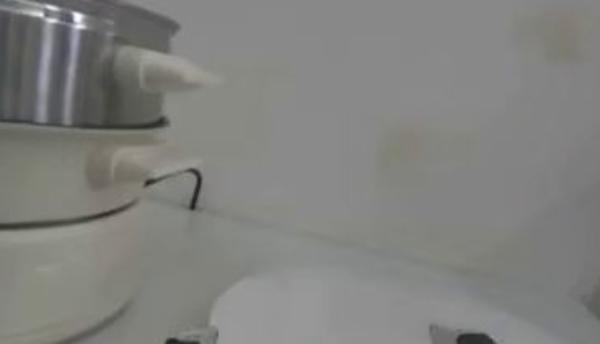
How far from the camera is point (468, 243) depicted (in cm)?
71.9

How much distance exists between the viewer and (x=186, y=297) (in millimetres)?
460

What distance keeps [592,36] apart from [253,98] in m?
0.434

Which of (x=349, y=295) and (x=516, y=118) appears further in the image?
(x=516, y=118)

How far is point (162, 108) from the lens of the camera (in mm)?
395

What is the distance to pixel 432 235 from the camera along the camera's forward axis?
0.722 m

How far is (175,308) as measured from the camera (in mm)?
434

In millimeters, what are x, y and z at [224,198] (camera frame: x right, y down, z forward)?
(-104, 37, 740)

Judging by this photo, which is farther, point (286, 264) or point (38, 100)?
point (286, 264)

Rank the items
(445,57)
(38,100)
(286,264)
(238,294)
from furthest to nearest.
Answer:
(445,57) → (286,264) → (238,294) → (38,100)

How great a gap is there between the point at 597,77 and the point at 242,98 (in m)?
0.454

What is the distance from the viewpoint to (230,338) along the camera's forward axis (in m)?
0.369

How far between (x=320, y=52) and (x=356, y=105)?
81 millimetres

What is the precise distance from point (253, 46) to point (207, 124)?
0.391 feet

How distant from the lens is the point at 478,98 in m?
0.699

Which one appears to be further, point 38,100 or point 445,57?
point 445,57

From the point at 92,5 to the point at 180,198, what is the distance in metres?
0.459

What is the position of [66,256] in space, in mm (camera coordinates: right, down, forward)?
(-140, 51, 317)

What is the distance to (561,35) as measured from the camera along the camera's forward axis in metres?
0.682

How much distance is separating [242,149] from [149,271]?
0.882ft

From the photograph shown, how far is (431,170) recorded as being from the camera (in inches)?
28.11

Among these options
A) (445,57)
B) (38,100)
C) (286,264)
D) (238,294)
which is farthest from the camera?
(445,57)

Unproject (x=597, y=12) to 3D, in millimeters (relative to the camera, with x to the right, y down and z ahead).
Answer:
(367, -196, 675)
